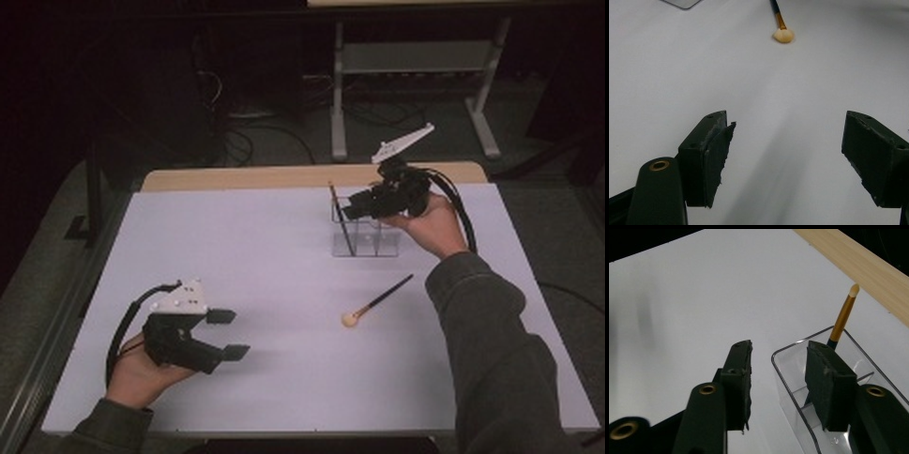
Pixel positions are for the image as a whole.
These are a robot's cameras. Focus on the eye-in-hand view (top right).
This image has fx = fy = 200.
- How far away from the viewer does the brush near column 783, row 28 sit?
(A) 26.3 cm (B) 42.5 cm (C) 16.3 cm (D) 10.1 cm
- A
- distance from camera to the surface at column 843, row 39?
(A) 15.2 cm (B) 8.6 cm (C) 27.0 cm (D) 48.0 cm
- C
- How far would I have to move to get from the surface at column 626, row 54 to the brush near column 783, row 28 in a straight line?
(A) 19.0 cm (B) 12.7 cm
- A
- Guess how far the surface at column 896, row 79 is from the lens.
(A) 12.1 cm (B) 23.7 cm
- B
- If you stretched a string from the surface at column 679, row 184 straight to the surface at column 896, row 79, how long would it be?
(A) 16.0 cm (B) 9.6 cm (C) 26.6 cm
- C
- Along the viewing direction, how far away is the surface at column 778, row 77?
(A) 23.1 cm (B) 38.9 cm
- A
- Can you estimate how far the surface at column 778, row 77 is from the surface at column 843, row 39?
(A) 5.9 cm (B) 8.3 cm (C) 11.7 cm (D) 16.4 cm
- C
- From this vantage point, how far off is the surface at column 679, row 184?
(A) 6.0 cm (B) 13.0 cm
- A
